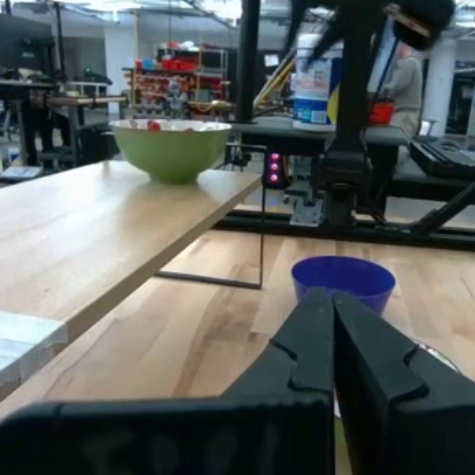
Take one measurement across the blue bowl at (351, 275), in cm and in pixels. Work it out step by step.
Real span: about 12.0 cm
Opposite edges: (292, 273), (392, 290)
Apparent span = sqrt((392 - 292)^2 + (290 - 273)^2) = 101 px
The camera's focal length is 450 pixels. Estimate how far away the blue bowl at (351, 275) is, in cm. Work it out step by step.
Depth = focal length * real span / apparent span = 450 * 12.0 / 101 = 53.5 cm
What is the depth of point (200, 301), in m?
0.536
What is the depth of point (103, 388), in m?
0.370
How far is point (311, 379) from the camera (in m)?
0.063
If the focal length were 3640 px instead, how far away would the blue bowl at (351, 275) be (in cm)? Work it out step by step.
Depth = focal length * real span / apparent span = 3640 * 12.0 / 101 = 432.5 cm
